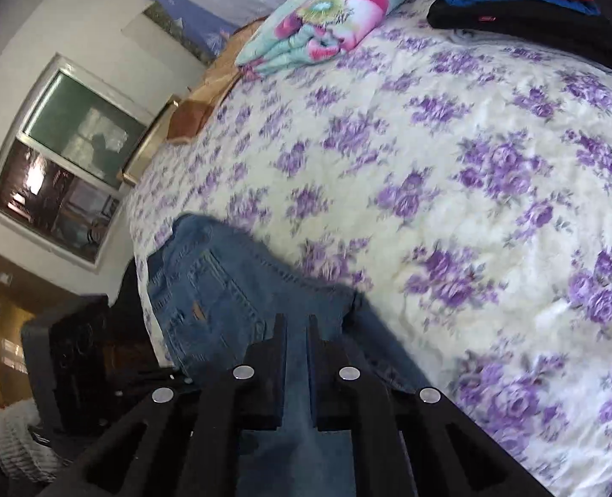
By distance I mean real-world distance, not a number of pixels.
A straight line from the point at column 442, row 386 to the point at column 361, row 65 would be 39 cm long.
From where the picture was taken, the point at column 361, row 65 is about 30 cm away.
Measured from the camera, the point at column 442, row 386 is 12 cm away.
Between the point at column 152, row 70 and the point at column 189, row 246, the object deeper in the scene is the point at column 152, row 70.
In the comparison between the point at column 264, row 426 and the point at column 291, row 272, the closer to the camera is the point at column 264, row 426.
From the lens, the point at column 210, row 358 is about 22 cm away.
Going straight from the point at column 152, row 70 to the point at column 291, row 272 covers 181 cm.
